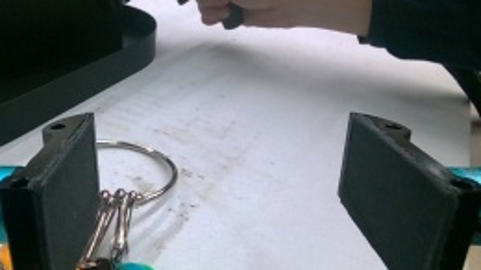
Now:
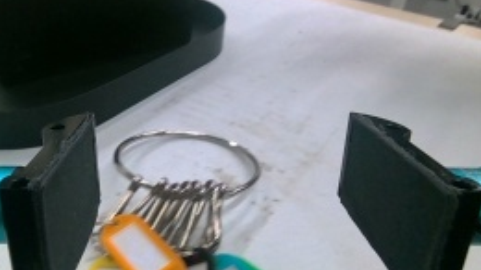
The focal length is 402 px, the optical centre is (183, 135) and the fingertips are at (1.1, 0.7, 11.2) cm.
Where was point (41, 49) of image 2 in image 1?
out of view
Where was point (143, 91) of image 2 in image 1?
[69, 101]
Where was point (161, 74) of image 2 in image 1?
[89, 84]
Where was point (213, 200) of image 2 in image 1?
[122, 209]
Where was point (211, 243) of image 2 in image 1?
[115, 252]
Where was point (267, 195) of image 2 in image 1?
[184, 201]
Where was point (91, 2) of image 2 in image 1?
[11, 11]
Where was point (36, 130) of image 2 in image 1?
out of view
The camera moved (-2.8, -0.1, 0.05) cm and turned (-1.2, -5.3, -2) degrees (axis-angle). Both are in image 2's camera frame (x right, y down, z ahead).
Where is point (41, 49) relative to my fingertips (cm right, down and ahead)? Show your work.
In image 1: out of view, so can't triangulate
Depth by eye ~ 32.5 cm
Right of the camera = (x - centre x) * depth / focal length = (41 - 183) * 32.5 / 402 = -11.5 cm
Down from the camera = (y - centre y) * depth / focal length = (49 - 135) * 32.5 / 402 = -7.0 cm
Offset = (right, down, depth) - fingertips = (-11.5, -7.0, 32.5) - (1.1, 0.7, 11.2) = (-12.6, -7.7, 21.3) cm
Is that point where the fingertips would close? no
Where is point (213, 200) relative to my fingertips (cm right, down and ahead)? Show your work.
In image 1: (122, 209)
Lens distortion: small
Without the rotation = (122, 209) rotated by (1.2, 5.3, 2) degrees = (157, 198)
Shift in x = 157 - 213 = -56 px
Pixels from centre = 157 - 183 = -26 px
Depth = (focal length * move right - pixels from centre * move ahead) / shift = (402 * (-2.8) - (-26) * 0.05) / (-56) = (-1125.6 - (-1.3)) / (-56) = -1124.3 / (-56) = 20.1 cm
Right of the camera = (x - centre x) * depth / focal length = (213 - 183) * 20.1 / 402 = 1.5 cm
Down from the camera = (y - centre y) * depth / focal length = (200 - 135) * 20.1 / 402 = 3.2 cm
Offset = (right, down, depth) - fingertips = (1.5, 3.2, 20.1) - (1.1, 0.7, 11.2) = (0.4, 2.5, 8.9) cm
Is that point where the fingertips would close? no
